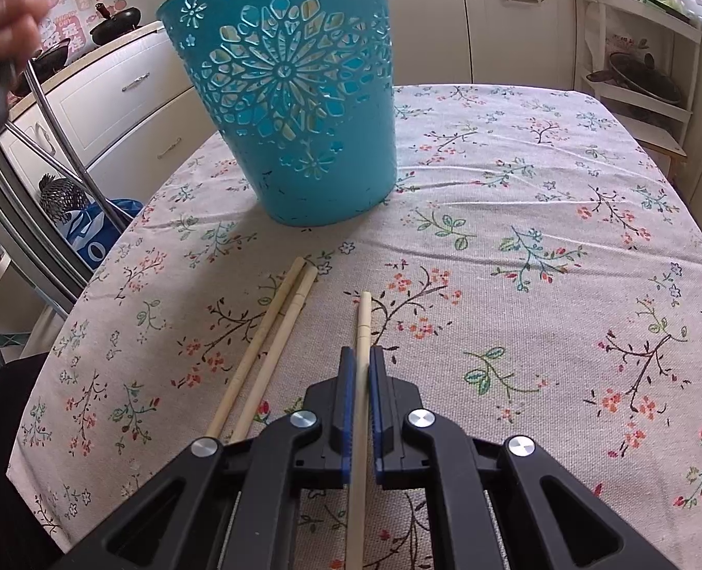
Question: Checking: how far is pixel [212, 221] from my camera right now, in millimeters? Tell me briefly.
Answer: The camera is 228 millimeters from pixel [212, 221].

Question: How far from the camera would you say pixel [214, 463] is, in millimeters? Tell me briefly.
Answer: Roughly 62 millimeters.

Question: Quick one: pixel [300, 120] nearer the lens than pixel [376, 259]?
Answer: Yes.

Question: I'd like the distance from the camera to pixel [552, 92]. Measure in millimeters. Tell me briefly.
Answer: That's 261 millimeters.

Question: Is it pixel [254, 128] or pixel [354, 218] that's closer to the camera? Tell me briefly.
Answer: Pixel [254, 128] is nearer the lens.

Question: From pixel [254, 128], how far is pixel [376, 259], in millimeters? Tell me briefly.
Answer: Around 94 millimeters.

